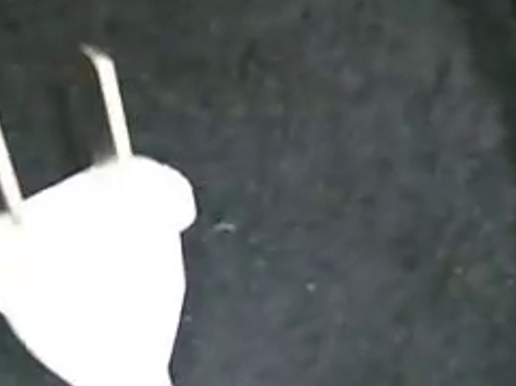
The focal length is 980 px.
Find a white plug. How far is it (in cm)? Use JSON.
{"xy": [80, 262], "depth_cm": 10.6}
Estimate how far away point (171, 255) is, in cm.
11.0
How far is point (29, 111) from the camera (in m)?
0.11
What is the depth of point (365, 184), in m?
0.11
